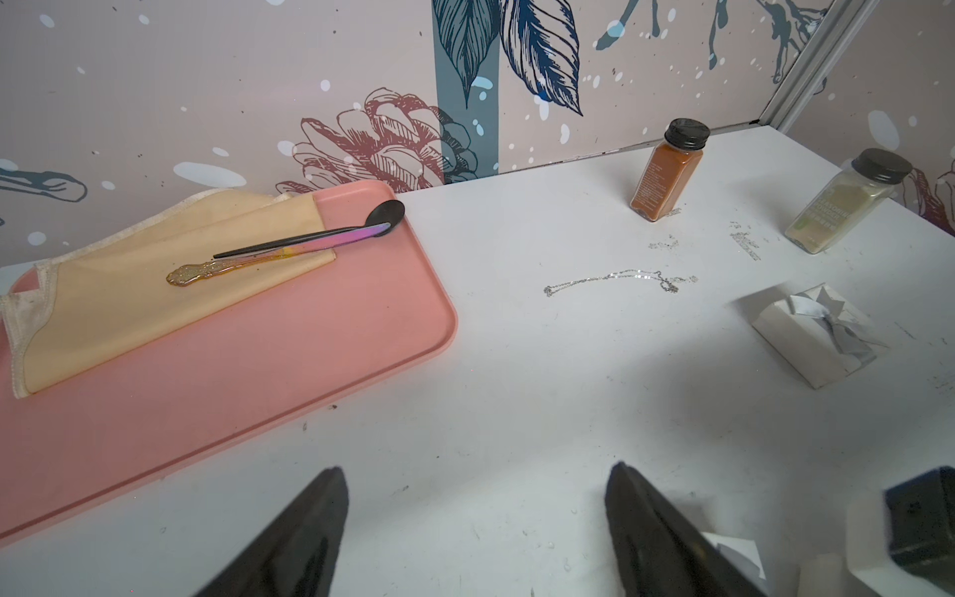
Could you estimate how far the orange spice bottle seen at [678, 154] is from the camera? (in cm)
37.3

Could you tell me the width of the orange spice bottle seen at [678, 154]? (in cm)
4.8

